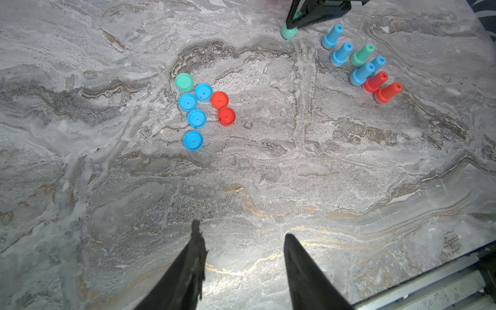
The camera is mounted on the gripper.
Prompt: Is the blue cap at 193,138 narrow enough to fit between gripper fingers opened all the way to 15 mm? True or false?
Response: False

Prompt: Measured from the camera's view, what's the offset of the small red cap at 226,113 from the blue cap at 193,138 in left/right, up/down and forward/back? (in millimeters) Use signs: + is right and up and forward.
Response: 44, 35, 15

